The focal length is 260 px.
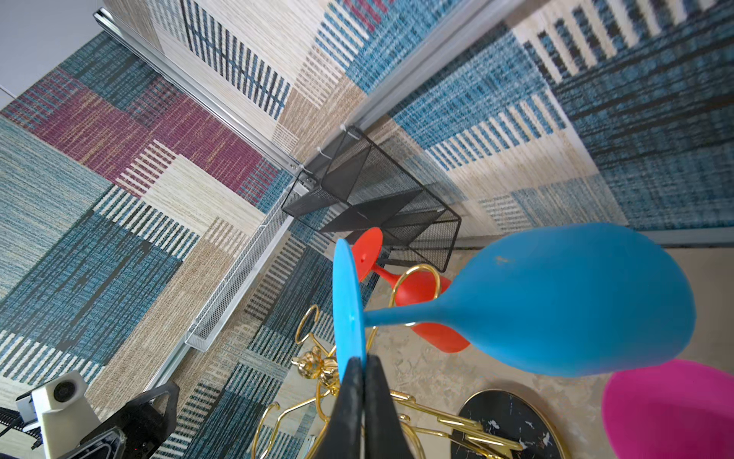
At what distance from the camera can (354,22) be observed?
0.34m

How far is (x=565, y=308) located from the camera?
4.63 inches

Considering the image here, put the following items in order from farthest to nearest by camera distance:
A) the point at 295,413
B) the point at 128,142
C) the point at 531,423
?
the point at 295,413
the point at 128,142
the point at 531,423

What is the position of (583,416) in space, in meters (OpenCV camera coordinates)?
(0.268, 0.216, 0.314)

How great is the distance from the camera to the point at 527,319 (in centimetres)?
12.0

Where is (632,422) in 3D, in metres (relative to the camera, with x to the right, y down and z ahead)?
(0.199, 0.136, 0.190)

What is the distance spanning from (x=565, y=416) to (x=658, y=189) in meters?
0.30

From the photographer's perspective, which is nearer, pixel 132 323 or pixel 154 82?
pixel 132 323

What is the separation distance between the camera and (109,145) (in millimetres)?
609

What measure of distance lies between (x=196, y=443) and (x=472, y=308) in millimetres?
852

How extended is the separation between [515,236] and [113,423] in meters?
0.48

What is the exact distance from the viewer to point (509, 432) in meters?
0.34

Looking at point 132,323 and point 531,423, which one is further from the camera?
point 132,323

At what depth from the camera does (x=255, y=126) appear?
721mm

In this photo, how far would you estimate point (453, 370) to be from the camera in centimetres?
47.4

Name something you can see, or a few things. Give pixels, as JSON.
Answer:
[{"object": "blue wine glass", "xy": [556, 301]}]

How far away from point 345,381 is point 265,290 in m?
0.74

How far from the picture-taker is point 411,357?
0.57 metres
